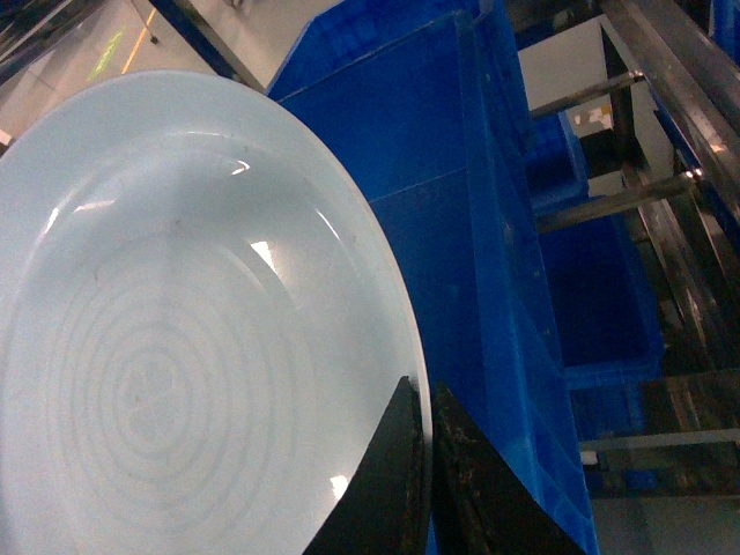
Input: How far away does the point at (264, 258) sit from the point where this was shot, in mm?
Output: 125
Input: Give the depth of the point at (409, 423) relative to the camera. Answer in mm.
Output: 81
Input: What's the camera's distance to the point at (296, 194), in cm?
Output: 11.7
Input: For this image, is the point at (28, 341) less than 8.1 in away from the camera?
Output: Yes
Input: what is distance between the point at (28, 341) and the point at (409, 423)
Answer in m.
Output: 0.141
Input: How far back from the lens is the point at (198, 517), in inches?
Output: 4.9
